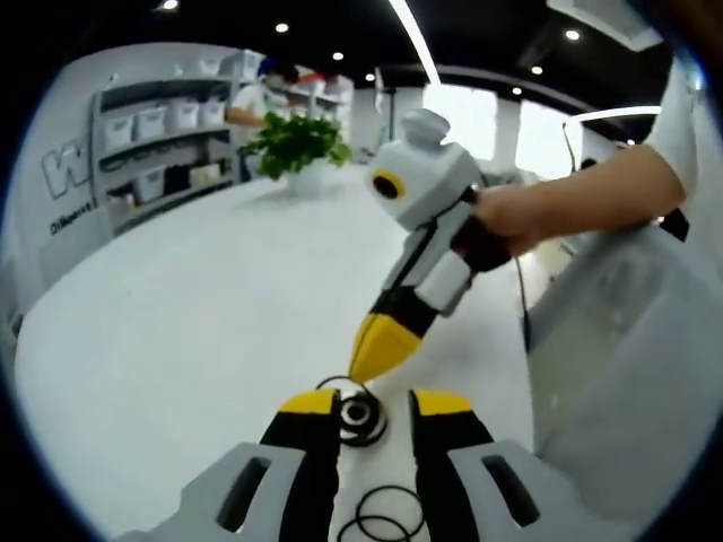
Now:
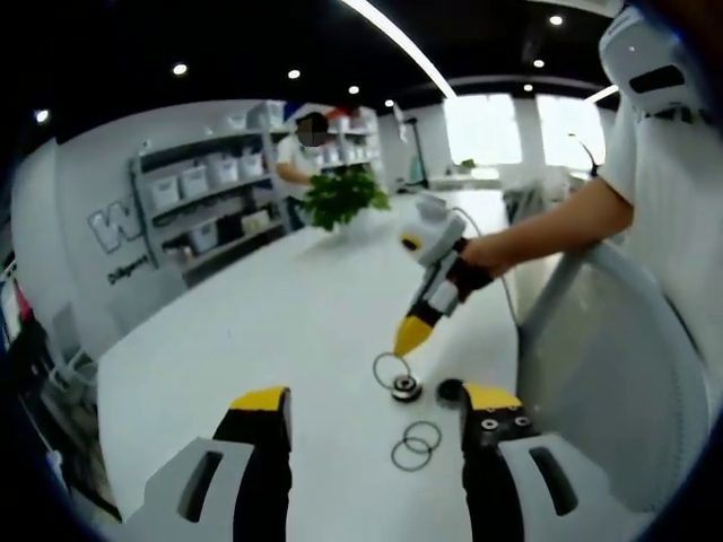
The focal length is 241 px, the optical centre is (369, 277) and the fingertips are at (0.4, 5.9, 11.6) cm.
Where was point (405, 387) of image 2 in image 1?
[359, 421]
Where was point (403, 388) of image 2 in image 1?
[355, 423]
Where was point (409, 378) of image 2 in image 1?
[365, 404]
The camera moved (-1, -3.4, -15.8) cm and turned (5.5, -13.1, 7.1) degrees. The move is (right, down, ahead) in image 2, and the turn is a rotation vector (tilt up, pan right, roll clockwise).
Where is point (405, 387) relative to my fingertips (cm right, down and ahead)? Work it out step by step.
Same point in image 1: (359, 421)
Lens distortion: noticeable, but triangulation still works here
With the camera's turn undone = (359, 421) rotated by (-5.5, 13.1, -7.1) degrees = (437, 455)
Parallax in y = 455 − 387 = 68 px
Pixels from centre = 455 − 277 = 178 px
Depth = (focal length × move down − pixels from centre × move ahead) / parallax = (241 × (-3.4) − 178 × (-15.8)) / 68 = (-819.4 − (-2812.4)) / 68 = 1993 / 68 = 29.3 cm
Right of the camera ≈ 4.9 cm
Down from the camera ≈ 14.7 cm
Offset = (right, down, depth) − fingertips = (4.9, 14.7, 29.3) − (0.4, 5.9, 11.6) = (4.5, 8.8, 17.7) cm
Between the fingers? no
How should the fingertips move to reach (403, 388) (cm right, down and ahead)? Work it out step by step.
Same point in image 1: (355, 423)
Lens distortion: noticeable, but triangulation still works here
With the camera's turn undone = (355, 423) rotated by (-5.5, 13.1, -7.1) degrees = (433, 458)
Parallax in y = 458 − 388 = 70 px
Pixels from centre = 458 − 277 = 181 px
Depth = (focal length × move down − pixels from centre × move ahead) / parallax = (241 × (-3.4) − 181 × (-15.8)) / 70 = (-819.4 − (-2859.8)) / 70 = 2040.4 / 70 = 29.1 cm
Right of the camera ≈ 4.6 cm
Down from the camera ≈ 14.8 cm
Offset = (right, down, depth) − fingertips = (4.6, 14.8, 29.1) − (0.4, 5.9, 11.6) = (4.2, 8.9, 17.5) cm
Between the fingers? no
